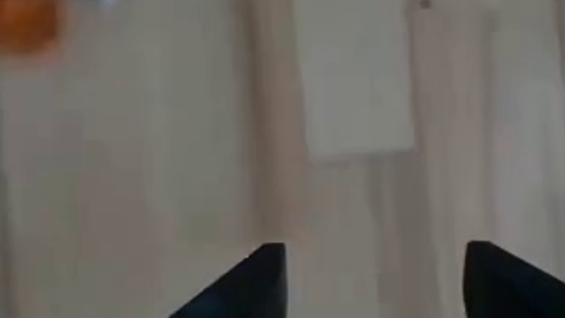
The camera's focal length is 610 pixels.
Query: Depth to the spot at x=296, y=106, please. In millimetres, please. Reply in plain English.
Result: Along the camera's viewing axis, the spot at x=296, y=106 is 208 millimetres out.
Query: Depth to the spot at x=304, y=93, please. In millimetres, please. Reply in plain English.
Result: Along the camera's viewing axis, the spot at x=304, y=93 is 209 millimetres out.
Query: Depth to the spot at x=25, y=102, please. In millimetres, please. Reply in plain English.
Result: Along the camera's viewing axis, the spot at x=25, y=102 is 181 millimetres out.
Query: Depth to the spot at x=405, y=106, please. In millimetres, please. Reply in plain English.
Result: Along the camera's viewing axis, the spot at x=405, y=106 is 221 millimetres out.
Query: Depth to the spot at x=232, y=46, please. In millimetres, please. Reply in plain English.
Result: Along the camera's viewing axis, the spot at x=232, y=46 is 201 millimetres out.
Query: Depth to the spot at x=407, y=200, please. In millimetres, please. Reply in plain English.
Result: Along the camera's viewing axis, the spot at x=407, y=200 is 220 millimetres out.
